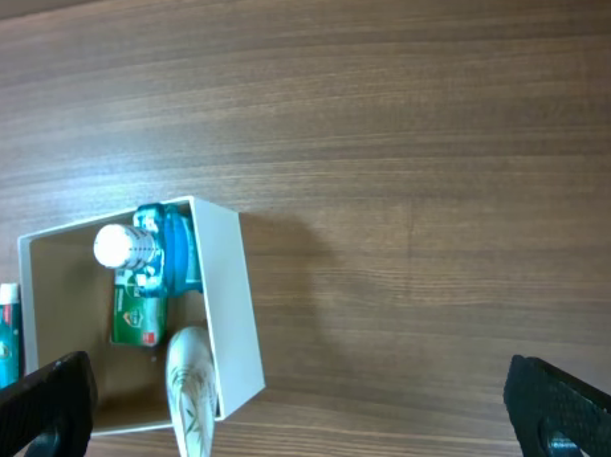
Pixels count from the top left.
Looking down the gripper's axis, how far ahead of the tips is the container @ <233, 311> (cm)? around 25.3 cm
What direction, left or right, puts the gripper in line with the container @ <233, 311>? left
